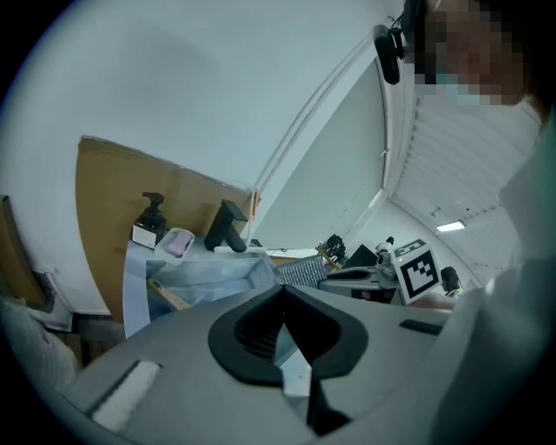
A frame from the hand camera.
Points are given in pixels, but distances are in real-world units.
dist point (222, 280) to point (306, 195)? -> 97.0 cm
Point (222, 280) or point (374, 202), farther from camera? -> point (374, 202)
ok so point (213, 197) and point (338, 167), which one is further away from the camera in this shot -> point (338, 167)
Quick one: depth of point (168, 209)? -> 33.3 cm
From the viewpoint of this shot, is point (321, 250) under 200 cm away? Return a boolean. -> false
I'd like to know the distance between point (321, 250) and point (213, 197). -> 244.5 cm
